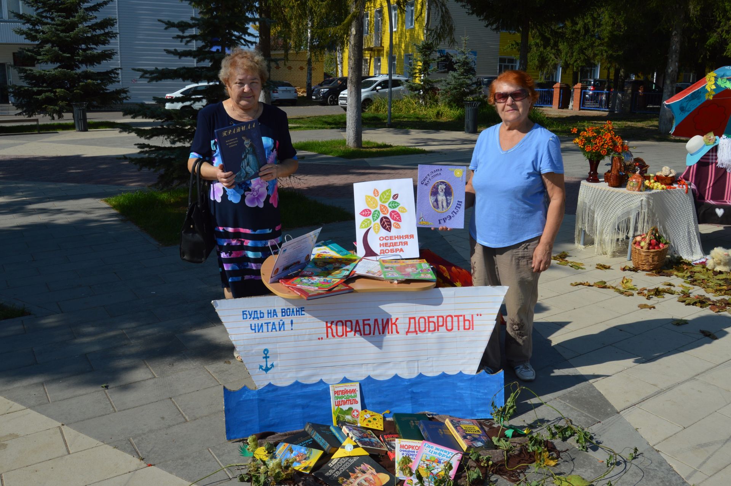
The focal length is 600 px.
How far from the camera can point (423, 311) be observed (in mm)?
3465

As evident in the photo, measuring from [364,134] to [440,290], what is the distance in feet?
57.4

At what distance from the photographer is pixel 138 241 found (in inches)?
299

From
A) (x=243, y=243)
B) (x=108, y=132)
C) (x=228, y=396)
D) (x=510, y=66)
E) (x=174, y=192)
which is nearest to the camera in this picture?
(x=228, y=396)

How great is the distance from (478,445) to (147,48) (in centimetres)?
3543

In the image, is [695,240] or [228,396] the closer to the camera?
[228,396]

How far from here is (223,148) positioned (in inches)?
132

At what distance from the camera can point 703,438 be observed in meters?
3.42

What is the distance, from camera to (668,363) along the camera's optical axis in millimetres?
4352

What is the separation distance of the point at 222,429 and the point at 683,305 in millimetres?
4304

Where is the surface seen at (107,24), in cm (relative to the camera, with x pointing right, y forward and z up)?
(-1032, 2378, 873)

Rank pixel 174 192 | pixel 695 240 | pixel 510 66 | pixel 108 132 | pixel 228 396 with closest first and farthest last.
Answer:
pixel 228 396, pixel 695 240, pixel 174 192, pixel 108 132, pixel 510 66

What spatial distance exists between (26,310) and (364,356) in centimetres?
346

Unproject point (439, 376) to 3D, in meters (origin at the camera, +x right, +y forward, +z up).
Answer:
(0.44, 3.55, -0.80)

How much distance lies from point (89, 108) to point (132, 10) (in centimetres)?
1116

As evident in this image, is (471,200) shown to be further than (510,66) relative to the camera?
No

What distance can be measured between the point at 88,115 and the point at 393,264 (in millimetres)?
30798

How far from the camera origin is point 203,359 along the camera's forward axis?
14.5ft

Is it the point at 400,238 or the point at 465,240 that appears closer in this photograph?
the point at 400,238

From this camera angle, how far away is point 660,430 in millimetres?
3504

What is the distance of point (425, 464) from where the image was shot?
2930 millimetres

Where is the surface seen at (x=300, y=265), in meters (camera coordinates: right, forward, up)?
(-0.38, 3.51, -0.13)

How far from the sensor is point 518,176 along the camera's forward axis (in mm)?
3508
